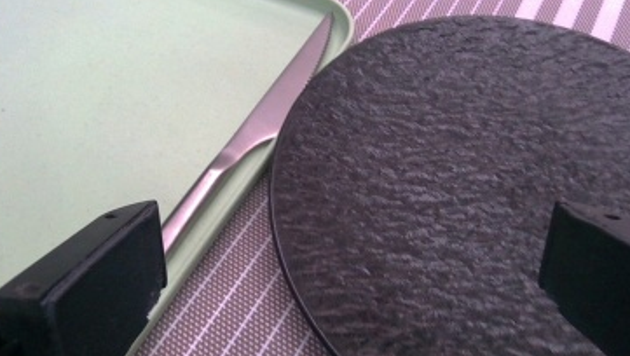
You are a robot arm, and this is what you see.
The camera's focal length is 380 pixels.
Where in the image do you see a plate, and how far from the camera (in centimetres)?
Answer:
(468,156), 18 cm
I want to know how far the surface at (452,77) is from the camera. (Unit: centimetres) Round it. Number only.
Answer:
20
Estimate the camera's range to the knife. (Unit: centimetres) Round it. Number only.
Answer:
20
